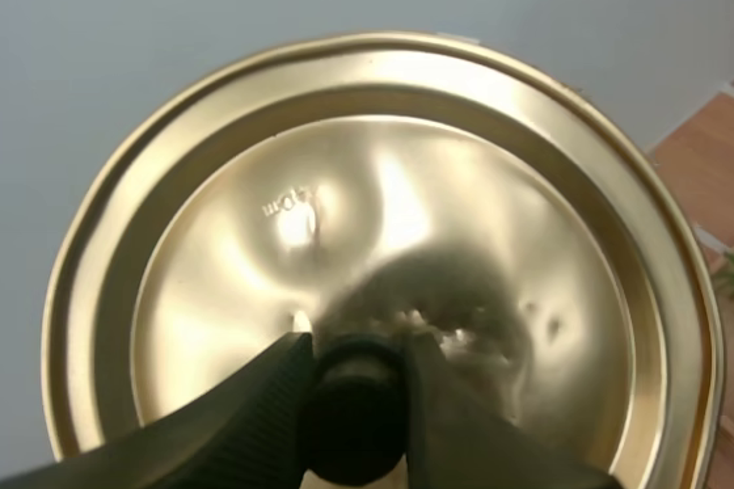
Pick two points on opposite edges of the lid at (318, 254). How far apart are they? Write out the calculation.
True span ≈ 15.8 cm
Edges: (74, 222), (716, 308)
Apparent span = sqrt((716 - 74)^2 + (308 - 222)^2) = 648 px
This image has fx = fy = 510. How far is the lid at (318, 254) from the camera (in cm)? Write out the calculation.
Distance = focal length * true span / apparent span = 510 * 15.8 / 648 = 12.4 cm
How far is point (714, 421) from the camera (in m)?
0.119
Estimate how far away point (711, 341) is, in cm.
12.0
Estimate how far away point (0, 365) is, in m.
0.335
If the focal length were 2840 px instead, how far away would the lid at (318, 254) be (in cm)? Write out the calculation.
Distance = focal length * true span / apparent span = 2840 * 15.8 / 648 = 69.2 cm
